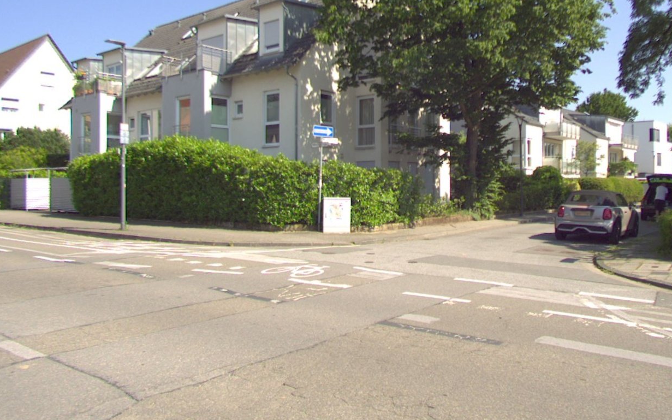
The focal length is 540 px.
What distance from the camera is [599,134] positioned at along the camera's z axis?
55.5m

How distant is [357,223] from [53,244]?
26.8 ft

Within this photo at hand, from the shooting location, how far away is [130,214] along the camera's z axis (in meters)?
21.5

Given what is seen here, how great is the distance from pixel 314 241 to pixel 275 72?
1097 centimetres

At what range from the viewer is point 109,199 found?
22.2 m

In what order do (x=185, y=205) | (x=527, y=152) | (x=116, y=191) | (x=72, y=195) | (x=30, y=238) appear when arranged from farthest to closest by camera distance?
(x=527, y=152)
(x=72, y=195)
(x=116, y=191)
(x=185, y=205)
(x=30, y=238)

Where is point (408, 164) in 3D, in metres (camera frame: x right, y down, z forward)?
(3.49, -2.13, 25.89)

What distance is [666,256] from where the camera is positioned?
10.8 meters

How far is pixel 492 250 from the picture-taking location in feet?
43.7

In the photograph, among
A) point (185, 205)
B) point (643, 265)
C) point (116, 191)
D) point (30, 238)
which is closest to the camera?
point (643, 265)

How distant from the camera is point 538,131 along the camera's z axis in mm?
42268

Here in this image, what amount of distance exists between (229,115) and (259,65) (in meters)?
2.99

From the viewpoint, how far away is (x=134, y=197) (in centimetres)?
2092

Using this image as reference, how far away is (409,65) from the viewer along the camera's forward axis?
53.0 ft

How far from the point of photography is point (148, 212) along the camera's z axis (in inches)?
811

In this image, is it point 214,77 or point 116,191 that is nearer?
point 116,191

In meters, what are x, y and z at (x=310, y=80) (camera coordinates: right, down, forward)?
(-1.02, -5.31, 22.90)

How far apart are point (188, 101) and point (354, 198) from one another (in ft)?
46.1

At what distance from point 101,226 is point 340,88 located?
385 inches

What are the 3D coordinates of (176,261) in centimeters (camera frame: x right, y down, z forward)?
(-312, 97, 1123)

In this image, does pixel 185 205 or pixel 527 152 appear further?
pixel 527 152

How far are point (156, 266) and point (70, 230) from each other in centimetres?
1015

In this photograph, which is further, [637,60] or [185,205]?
[637,60]
